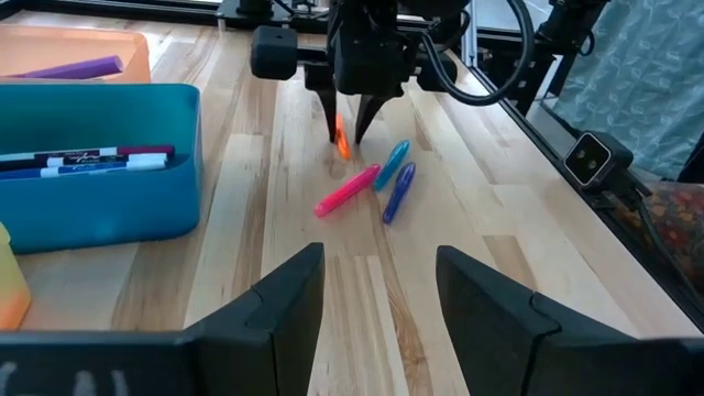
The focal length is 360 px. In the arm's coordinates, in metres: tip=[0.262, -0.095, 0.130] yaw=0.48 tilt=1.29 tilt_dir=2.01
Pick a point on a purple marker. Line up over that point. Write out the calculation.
Purple marker: pixel (398, 189)
Spot straight below the gripper: below the image
Gap right in the image ≈ 0.045 m
Gap up in the image ≈ 0.195 m
Image right, in the arm's axes = (cos(yaw), sin(yaw)) = (cos(0.48), sin(0.48)) = (0.887, 0.462)
Image up, in the arm's axes = (-sin(yaw), cos(yaw)) = (-0.462, 0.887)
Move = gap right × image right + gap up × image up = 0.045 × (0.887, 0.462) + 0.195 × (-0.462, 0.887) = (-0.050, 0.194) m
New position = tip + move = (0.262, -0.095) + (-0.050, 0.194) = (0.212, 0.099) m
Distance to move = √((-0.050)² + 0.194²) = 0.200 m
Lined up to begin with (within 0.02 m)? 0.200 ≥ 0.02, so no
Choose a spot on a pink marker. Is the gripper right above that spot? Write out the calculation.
Pink marker: pixel (347, 189)
Spot straight below the gripper: below the image
Gap right in the image ≈ -0.002 m
Gap up in the image ≈ 0.187 m
Image right, in the arm's axes = (cos(yaw), sin(yaw)) = (cos(0.48), sin(0.48)) = (0.887, 0.462)
Image up, in the arm's axes = (-sin(yaw), cos(yaw)) = (-0.462, 0.887)
Move = gap right × image right + gap up × image up = -0.002 × (0.887, 0.462) + 0.187 × (-0.462, 0.887) = (-0.088, 0.165) m
New position = tip + move = (0.262, -0.095) + (-0.088, 0.165) = (0.174, 0.070) m
Distance to move = √((-0.088)² + 0.165²) = 0.187 m
Lined up (within 0.02 m)? 0.187 ≥ 0.02, so no
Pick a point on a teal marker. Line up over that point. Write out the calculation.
Teal marker: pixel (391, 165)
Spot straight below the gripper: below the image
Gap right in the image ≈ 0.040 m
Gap up in the image ≈ 0.231 m
Image right, in the arm's axes = (cos(yaw), sin(yaw)) = (cos(0.48), sin(0.48)) = (0.887, 0.462)
Image up, in the arm's axes = (-sin(yaw), cos(yaw)) = (-0.462, 0.887)
Move = gap right × image right + gap up × image up = 0.040 × (0.887, 0.462) + 0.231 × (-0.462, 0.887) = (-0.071, 0.223) m
New position = tip + move = (0.262, -0.095) + (-0.071, 0.223) = (0.191, 0.128) m
Distance to move = √((-0.071)² + 0.223²) = 0.234 m
Lined up to begin with (within 0.02 m)? 0.234 ≥ 0.02, so no
